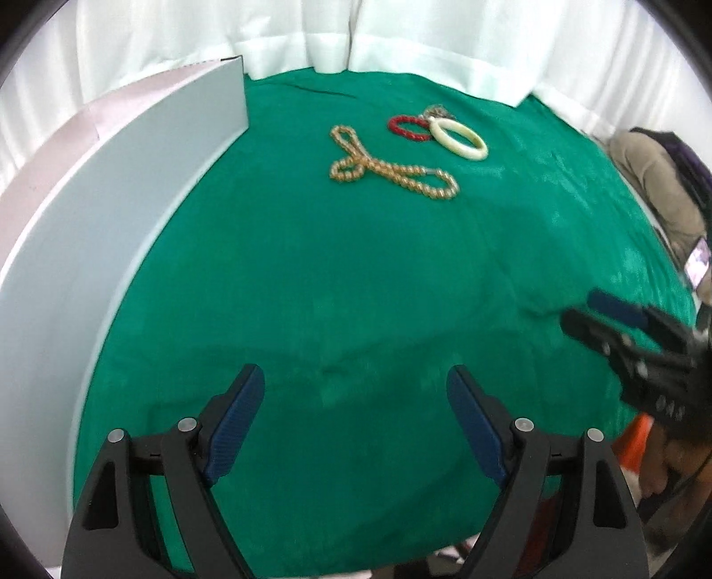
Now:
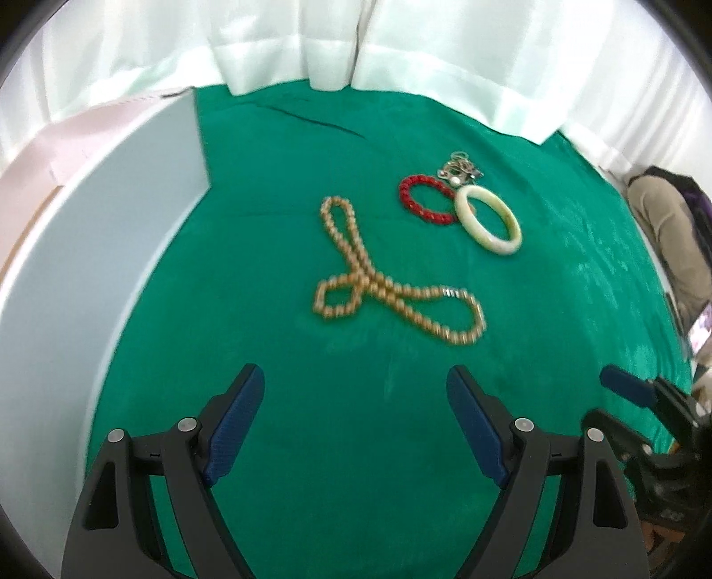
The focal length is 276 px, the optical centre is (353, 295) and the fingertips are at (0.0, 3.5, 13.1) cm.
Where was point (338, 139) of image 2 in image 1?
[340, 100]
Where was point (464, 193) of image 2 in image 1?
[436, 122]
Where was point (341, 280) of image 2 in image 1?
[348, 160]
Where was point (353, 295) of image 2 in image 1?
[357, 167]
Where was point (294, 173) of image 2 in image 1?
[309, 117]
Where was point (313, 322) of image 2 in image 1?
[330, 181]
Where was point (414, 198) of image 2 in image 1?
[399, 127]
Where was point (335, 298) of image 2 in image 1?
[345, 168]
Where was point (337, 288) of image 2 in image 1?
[346, 165]
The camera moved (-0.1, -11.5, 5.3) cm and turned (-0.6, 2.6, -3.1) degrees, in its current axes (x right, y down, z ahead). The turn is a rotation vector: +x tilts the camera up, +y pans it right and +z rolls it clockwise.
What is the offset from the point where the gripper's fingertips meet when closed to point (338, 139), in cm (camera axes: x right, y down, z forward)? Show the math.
Same point in image 1: (340, 100)
Lens distortion: too large to triangulate
Depth by eye ≈ 26.6 cm
Right of the camera ≈ -1.7 cm
Down from the camera ≈ -17.1 cm
Offset = (right, down, depth) - fingertips = (-1.7, -17.1, 26.6) - (0.0, 3.5, 13.1) = (-1.7, -20.6, 13.5) cm
Is that point where the fingertips would close? no
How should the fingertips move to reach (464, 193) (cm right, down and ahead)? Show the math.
Same point in image 1: (436, 122)
Lens distortion: too large to triangulate
Depth by eye ≈ 22.2 cm
Right of the camera ≈ 10.0 cm
Down from the camera ≈ -9.2 cm
Offset = (right, down, depth) - fingertips = (10.0, -9.2, 22.2) - (0.0, 3.5, 13.1) = (10.0, -12.7, 9.1) cm
Is that point where the fingertips would close? no
